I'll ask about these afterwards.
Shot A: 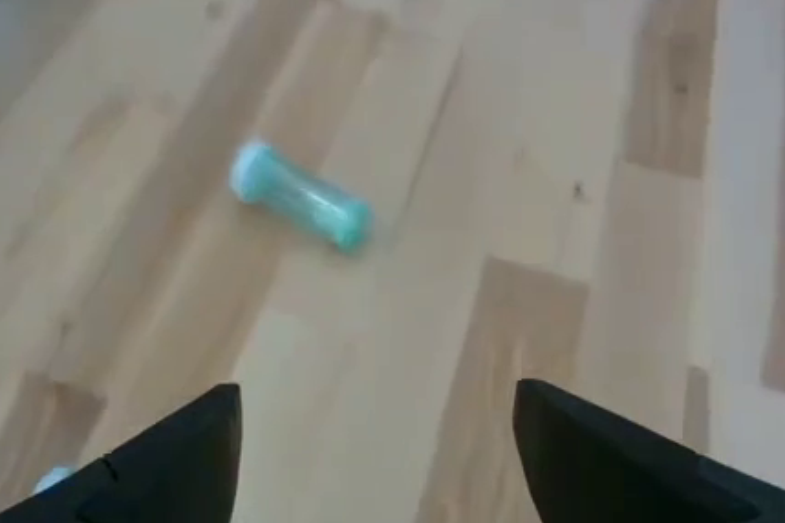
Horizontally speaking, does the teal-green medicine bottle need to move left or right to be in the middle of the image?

Right.

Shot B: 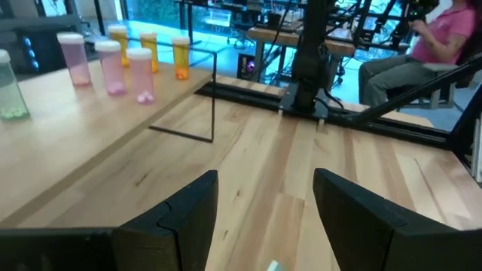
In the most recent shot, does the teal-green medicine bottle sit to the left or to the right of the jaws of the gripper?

Left.

